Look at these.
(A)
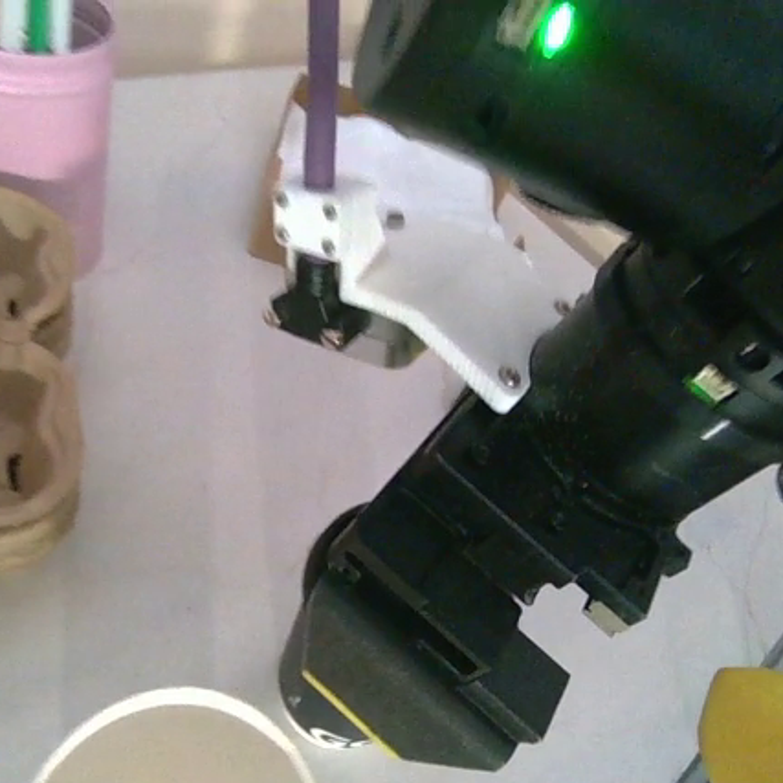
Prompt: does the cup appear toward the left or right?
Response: left

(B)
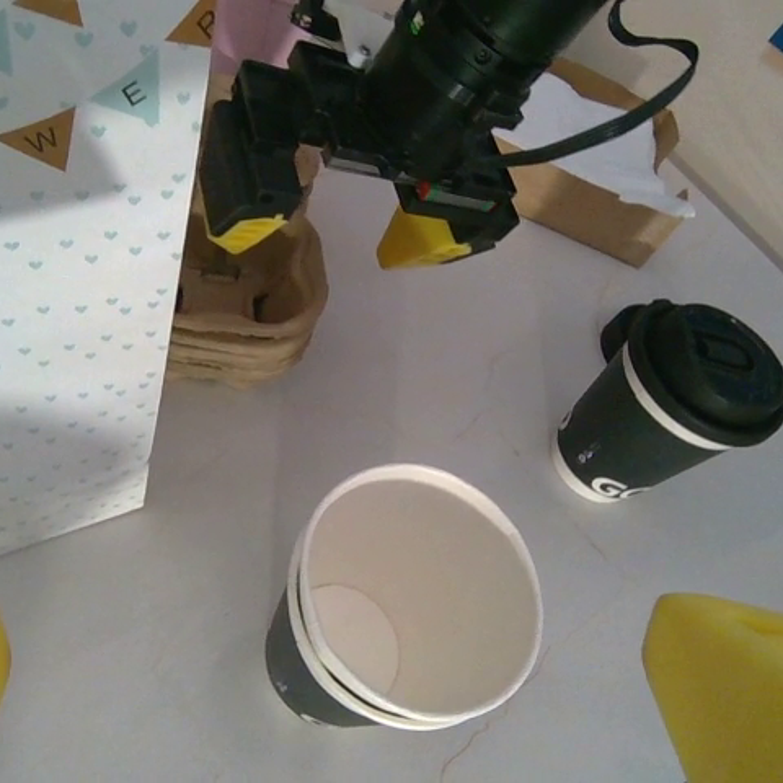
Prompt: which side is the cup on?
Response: right

